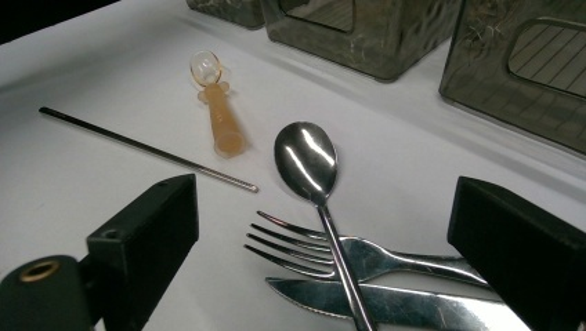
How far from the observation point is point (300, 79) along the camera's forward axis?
0.249 m

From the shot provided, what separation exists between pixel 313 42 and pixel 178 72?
13.4 cm

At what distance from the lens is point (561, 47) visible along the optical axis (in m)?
0.145

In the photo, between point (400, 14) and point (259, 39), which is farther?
point (259, 39)

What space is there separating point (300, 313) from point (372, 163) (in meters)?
0.093

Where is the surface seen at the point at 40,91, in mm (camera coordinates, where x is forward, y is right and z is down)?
(308, -260, -76)

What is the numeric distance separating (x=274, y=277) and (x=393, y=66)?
6.63 inches

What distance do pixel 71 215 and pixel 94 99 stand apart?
5.52 inches

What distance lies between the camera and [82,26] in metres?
0.425

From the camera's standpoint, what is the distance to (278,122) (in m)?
0.217

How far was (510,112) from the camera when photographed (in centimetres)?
17.5

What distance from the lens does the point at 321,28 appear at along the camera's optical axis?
24.0 cm

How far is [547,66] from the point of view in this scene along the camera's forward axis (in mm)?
152

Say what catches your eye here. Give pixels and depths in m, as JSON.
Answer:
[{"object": "fork", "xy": [325, 251], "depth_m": 0.146}, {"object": "steel spoon", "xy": [306, 156], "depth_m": 0.173}, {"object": "knife", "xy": [386, 304], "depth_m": 0.125}]

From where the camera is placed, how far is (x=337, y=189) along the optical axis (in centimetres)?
17.0

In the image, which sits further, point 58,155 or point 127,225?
point 58,155

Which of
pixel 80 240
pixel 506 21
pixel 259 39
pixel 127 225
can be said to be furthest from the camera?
pixel 259 39

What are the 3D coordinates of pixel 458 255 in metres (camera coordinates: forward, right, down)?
(0.134, 0.074, 0.041)
